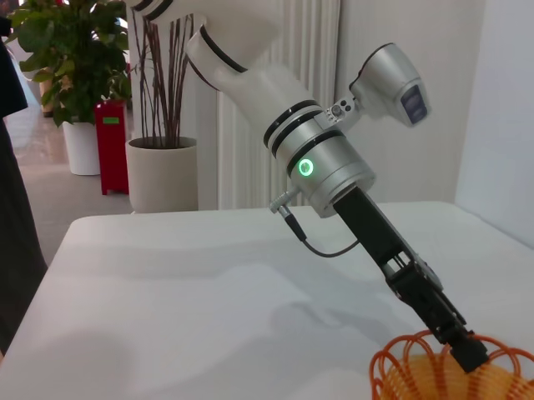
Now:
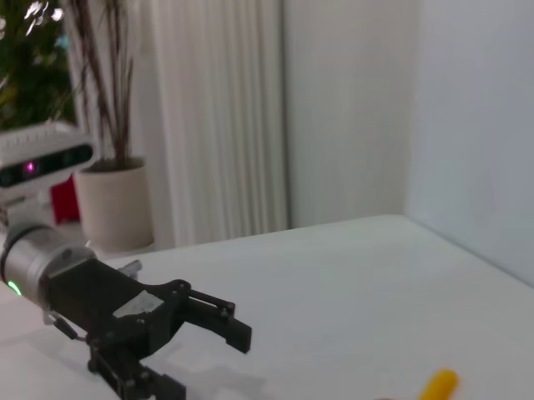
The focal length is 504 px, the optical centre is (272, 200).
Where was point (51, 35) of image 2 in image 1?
[112, 14]
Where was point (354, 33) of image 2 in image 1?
[415, 30]
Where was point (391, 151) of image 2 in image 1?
[442, 146]
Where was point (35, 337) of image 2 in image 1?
[122, 269]
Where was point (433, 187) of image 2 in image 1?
[485, 177]
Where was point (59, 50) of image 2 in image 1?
[119, 29]
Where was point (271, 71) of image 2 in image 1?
[327, 62]
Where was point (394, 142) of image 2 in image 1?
[445, 137]
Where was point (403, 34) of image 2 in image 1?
[465, 33]
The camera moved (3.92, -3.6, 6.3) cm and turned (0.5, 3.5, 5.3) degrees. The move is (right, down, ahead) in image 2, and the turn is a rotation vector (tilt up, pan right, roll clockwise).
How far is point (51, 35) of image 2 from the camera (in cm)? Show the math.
Match in image 1: (112, 14)
Lens distortion: small
Without the rotation = (112, 14) rotated by (-0.5, -3.5, -5.3) degrees = (61, 32)
Parallax in x = 61 - 51 = 10 px
Pixels from centre = 61 - 272 = -211 px
Depth = (focal length · move right - pixels from centre · move ahead) / parallax = (504 · 3.92 - (-211) · 6.3) / 10 = (1975.68 - (-1329.3)) / 10 = 3304.98 / 10 = 330.5 cm
